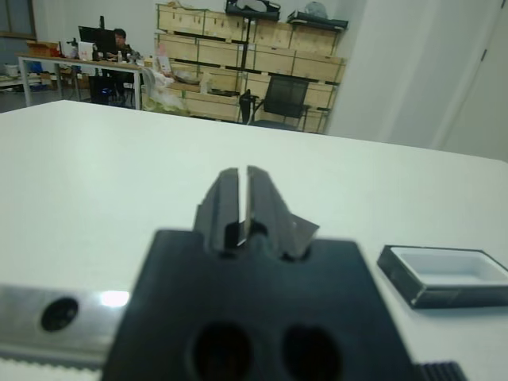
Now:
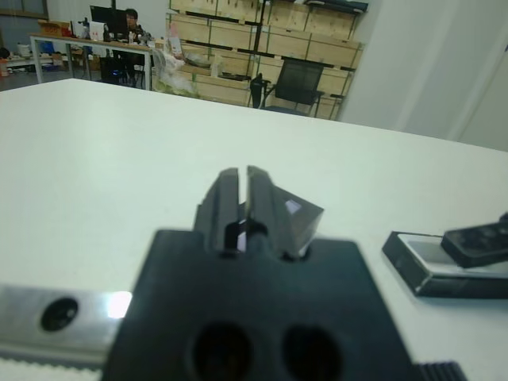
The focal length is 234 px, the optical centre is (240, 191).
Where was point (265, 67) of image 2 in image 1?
[253, 83]
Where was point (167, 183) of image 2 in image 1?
[164, 205]
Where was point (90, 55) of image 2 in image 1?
[79, 74]
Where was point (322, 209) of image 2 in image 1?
[318, 226]
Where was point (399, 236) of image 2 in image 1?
[392, 249]
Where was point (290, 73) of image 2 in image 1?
[277, 88]
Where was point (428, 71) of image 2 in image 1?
[408, 83]
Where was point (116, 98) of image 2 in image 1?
[108, 119]
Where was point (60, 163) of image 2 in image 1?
[55, 188]
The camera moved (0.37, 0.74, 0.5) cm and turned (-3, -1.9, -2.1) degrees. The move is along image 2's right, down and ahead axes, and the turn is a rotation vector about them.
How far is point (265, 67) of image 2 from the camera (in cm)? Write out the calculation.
Same point in image 1: (253, 83)
Lens distortion: small
Corrected for the turn = (253, 83) rotated by (3, 1.9, 2.1) degrees = (266, 68)
Shift in x = 266 - 265 = 1 px, too small to triangulate
Estimated depth: about 227.7 cm
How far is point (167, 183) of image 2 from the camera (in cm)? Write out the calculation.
Same point in image 1: (164, 205)
Lens distortion: small
Corrected for the turn = (164, 205) rotated by (3, 1.9, 2.1) degrees = (172, 190)
Shift in y = 190 - 183 = 7 px, too small to triangulate
Estimated depth: about 25.4 cm
